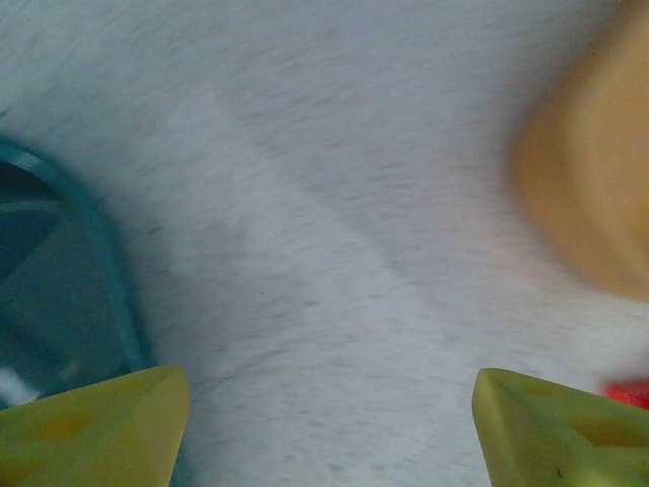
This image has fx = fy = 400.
Operator: Need the farther of the surface at [54, 219] and the red brick at [629, 393] from the camera.
Robot: red brick at [629, 393]
Operator: Camera distance of the blurred orange tub at [597, 174]? Use inches. No need to be exact.
Robot: 10
Operator: Checking: how far is the surface at [285, 278] from my camera right now? Use inches. No need to be exact.
Robot: 9
Operator: quick check: the surface at [592, 57] or the surface at [327, 166] closer to cam?
Robot: surface at [327, 166]
Operator: How far away does the surface at [465, 78] sit from the point where this was shot? Use inches. No need to be exact.
Robot: 10
Operator: From the camera, how far is the surface at [508, 461]? Use inches. No need to be exact.
Robot: 3
